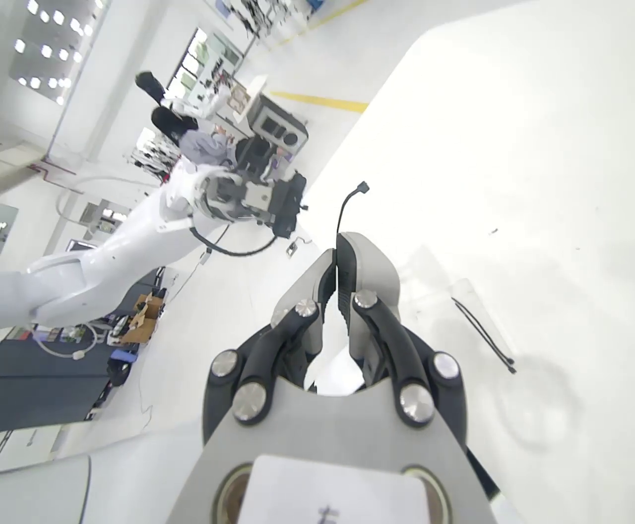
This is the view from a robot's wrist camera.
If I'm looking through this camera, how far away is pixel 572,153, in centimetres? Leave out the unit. 26.4
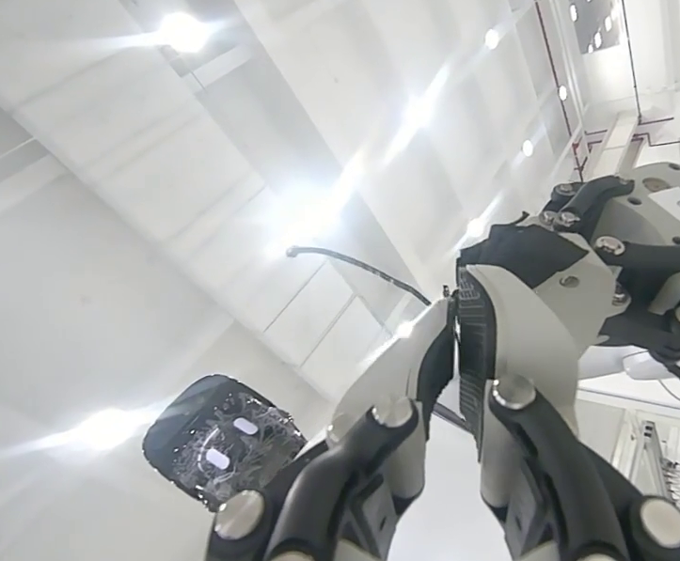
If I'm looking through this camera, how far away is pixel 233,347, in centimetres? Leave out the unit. 533.9
